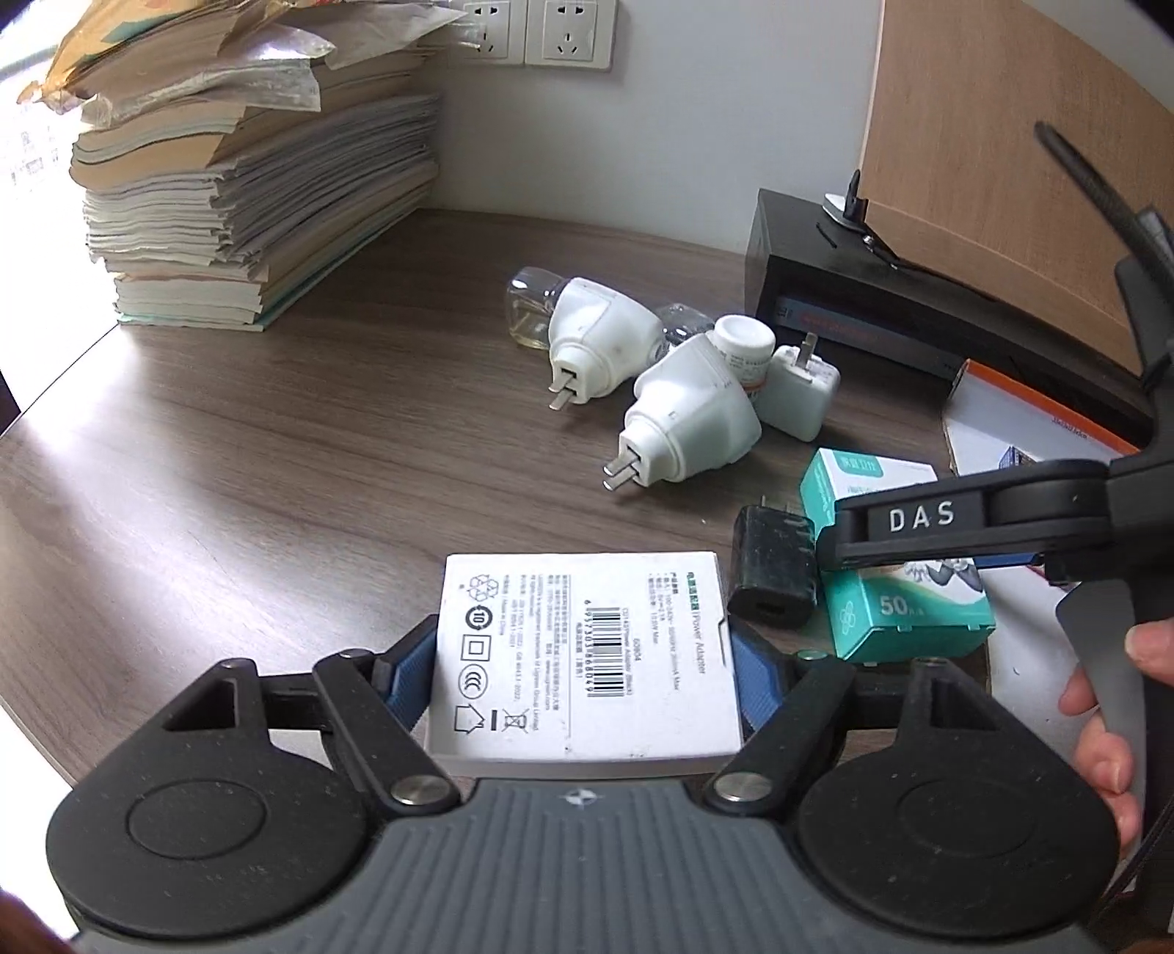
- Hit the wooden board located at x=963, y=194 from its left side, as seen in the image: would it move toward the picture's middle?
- no
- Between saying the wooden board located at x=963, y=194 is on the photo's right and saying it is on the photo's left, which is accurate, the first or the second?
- the first
